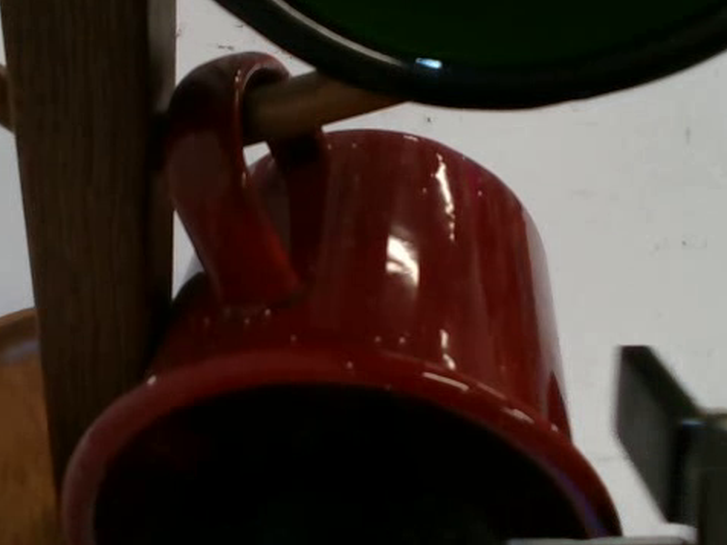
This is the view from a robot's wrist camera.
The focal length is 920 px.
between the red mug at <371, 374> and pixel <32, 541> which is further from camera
pixel <32, 541>

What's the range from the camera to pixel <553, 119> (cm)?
46.0

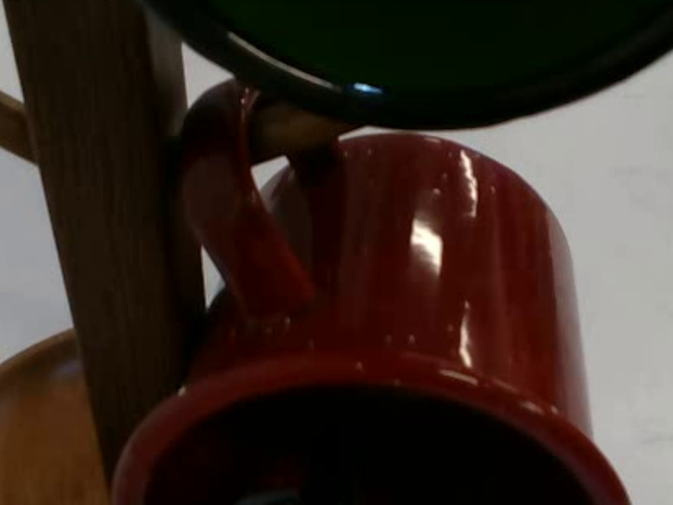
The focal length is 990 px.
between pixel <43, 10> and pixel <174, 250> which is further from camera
pixel <174, 250>

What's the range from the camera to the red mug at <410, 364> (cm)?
16.9

